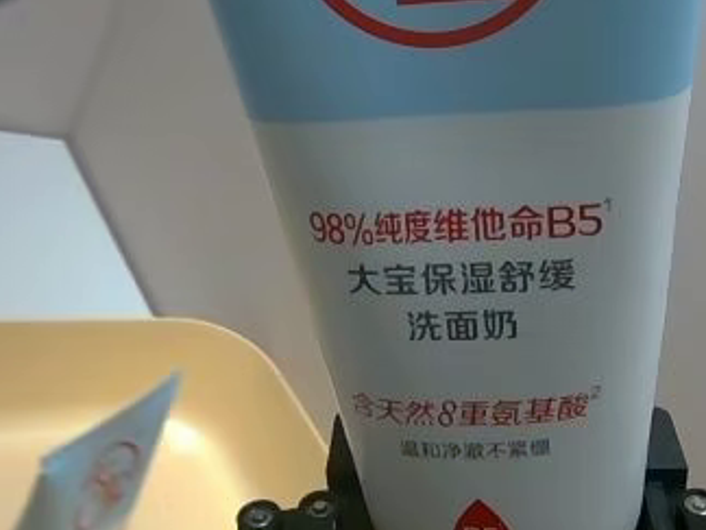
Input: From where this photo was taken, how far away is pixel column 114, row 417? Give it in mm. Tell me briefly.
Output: 324 mm.
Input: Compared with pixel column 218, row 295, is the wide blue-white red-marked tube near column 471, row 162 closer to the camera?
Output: yes
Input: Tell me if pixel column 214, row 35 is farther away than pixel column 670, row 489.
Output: yes
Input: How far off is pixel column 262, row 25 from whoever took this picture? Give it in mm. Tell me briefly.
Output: Approximately 103 mm.
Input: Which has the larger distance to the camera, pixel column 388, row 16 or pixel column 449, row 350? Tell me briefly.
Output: That would be pixel column 449, row 350.
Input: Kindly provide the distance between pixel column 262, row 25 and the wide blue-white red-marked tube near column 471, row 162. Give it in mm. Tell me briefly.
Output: 30 mm or so.
